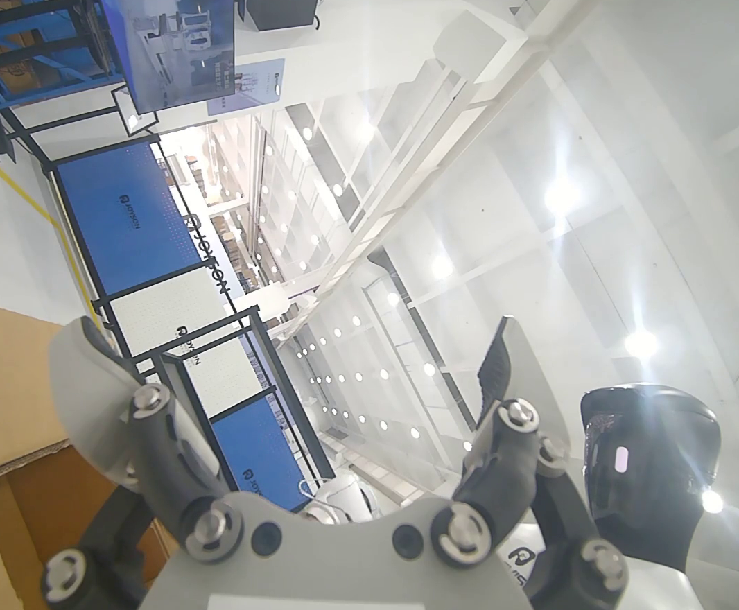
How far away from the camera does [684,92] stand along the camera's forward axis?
11.581 feet

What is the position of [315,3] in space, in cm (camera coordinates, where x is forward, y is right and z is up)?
(292.9, -48.6, 280.8)

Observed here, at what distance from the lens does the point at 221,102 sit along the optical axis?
3142 mm

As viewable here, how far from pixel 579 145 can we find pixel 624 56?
103.4cm

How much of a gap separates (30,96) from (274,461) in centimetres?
354.4

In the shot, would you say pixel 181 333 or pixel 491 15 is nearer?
pixel 181 333

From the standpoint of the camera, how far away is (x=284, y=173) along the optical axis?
6.193 metres

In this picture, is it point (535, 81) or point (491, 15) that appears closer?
point (491, 15)

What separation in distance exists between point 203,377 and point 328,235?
424.9 centimetres

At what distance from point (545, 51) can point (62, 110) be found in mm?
5513

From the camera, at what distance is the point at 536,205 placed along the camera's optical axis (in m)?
4.834

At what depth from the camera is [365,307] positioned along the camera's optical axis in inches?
276.21

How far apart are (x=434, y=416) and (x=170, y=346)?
248.57 inches

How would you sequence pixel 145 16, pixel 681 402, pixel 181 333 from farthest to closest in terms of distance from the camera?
pixel 181 333, pixel 145 16, pixel 681 402

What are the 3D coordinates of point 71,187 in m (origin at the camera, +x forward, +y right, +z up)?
(2.691, -2.721, 1.081)

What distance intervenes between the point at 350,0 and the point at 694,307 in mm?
5278

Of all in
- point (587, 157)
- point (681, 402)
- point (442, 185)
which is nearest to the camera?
point (681, 402)

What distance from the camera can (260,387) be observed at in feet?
10.027

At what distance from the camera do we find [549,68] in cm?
443.4

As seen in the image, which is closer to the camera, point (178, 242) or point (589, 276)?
point (178, 242)

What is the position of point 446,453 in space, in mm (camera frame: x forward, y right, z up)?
(6578, 1494, -2904)

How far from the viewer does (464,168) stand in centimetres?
544.0

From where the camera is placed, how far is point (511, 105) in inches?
190.08
